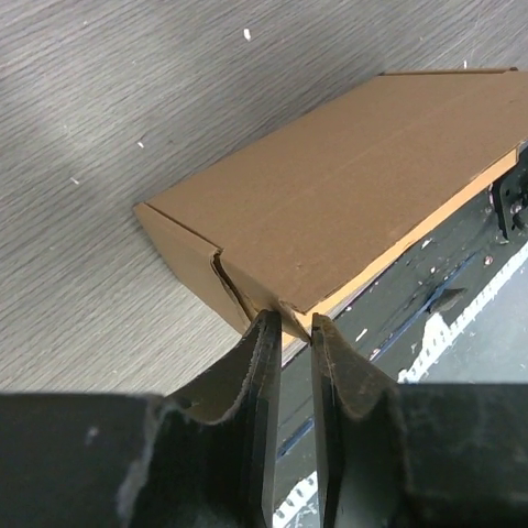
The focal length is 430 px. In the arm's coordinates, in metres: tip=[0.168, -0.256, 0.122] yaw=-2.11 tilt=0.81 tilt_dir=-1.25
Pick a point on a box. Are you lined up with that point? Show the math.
Box: pixel (285, 228)
Where the gripper would land if lowered straight down: (181, 251)
Error right in the picture ≈ 0.004 m
Error up in the picture ≈ 0.029 m
Picture right, in the arm's axes = (cos(yaw), sin(yaw)) = (cos(-2.11), sin(-2.11)) = (-0.513, -0.858)
Picture up, in the arm's axes = (-sin(yaw), cos(yaw)) = (0.858, -0.513)
Move = error right * picture right + error up * picture up = 0.004 * (-0.513, -0.858) + 0.029 * (0.858, -0.513) = (0.023, -0.018) m
Goal = tip + move = (0.168, -0.256) + (0.023, -0.018) = (0.191, -0.274) m
Length of the move = sqrt(0.023^2 + (-0.018)^2) = 0.029 m
Lined up (within 0.02 m)? 0.029 >= 0.02, so no
